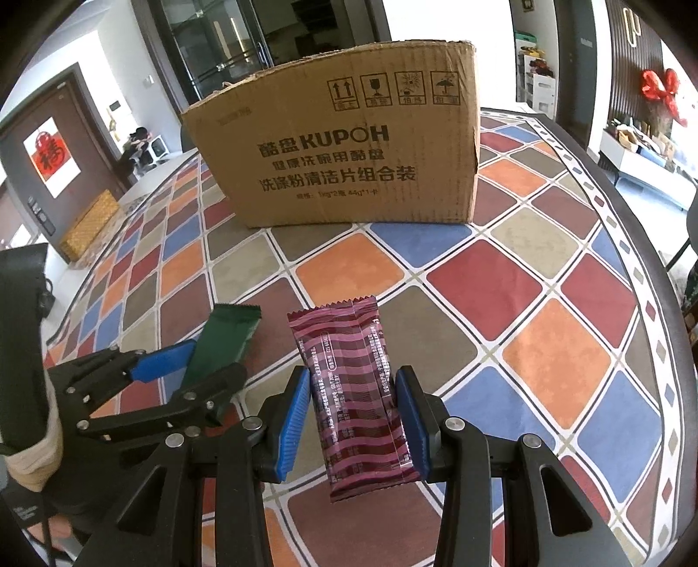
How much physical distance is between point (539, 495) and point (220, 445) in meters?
0.09

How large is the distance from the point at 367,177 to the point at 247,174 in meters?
0.11

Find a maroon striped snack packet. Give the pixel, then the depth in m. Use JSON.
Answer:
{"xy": [358, 401], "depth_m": 0.109}

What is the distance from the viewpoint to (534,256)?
0.582ft

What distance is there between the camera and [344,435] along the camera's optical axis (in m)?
0.10

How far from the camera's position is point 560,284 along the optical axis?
0.16 m

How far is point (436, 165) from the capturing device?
16.7cm

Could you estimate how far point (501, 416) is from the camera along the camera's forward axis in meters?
0.12

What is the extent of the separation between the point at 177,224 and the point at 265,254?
0.773 feet

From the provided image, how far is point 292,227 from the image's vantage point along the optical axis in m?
0.26

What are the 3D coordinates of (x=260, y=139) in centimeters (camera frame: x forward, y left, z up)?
(17.3, 7.2, 12.5)

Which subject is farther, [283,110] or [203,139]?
[203,139]

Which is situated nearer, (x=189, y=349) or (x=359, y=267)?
(x=189, y=349)

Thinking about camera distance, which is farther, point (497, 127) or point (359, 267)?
point (497, 127)

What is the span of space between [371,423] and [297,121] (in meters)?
0.19

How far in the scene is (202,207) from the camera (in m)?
0.35

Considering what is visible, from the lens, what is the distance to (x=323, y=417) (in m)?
0.11

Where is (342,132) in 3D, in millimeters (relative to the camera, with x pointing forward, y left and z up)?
(160, 7, 116)
